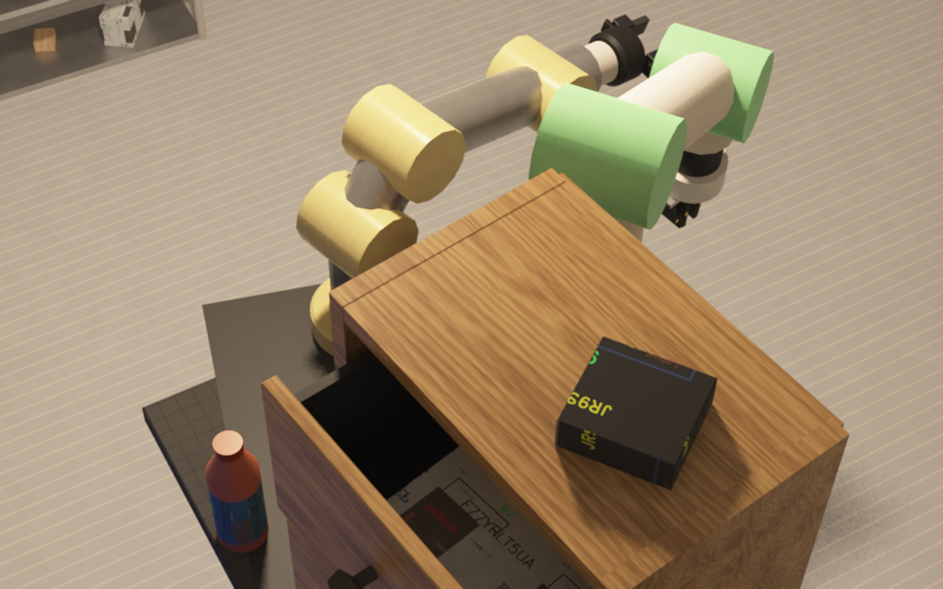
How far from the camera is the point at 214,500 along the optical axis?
5.579 ft

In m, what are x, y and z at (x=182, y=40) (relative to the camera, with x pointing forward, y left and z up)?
(3.547, 0.619, 0.545)

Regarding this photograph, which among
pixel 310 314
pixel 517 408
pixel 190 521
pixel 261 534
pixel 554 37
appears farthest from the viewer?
pixel 554 37

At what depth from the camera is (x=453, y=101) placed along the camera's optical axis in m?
1.845

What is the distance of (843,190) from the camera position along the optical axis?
329.7cm

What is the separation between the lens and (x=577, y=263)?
112.5 cm

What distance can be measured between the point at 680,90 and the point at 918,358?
1.675 meters

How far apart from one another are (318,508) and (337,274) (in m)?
0.774

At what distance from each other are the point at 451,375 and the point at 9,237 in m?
2.305

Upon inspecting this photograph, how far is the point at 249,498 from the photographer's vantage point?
169.7cm

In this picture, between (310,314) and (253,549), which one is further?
(310,314)

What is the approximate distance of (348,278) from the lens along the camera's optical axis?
185.5 cm

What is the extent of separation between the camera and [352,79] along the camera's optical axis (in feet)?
11.445

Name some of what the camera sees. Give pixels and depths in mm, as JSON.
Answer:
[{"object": "bottle", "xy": [236, 495], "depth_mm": 1682}]

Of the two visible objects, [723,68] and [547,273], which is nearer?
[547,273]

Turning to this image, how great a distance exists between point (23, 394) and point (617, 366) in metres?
2.111

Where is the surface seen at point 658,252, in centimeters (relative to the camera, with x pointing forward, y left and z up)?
(318.3, -36.0, 8.0)

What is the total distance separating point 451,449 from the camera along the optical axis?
1.224m
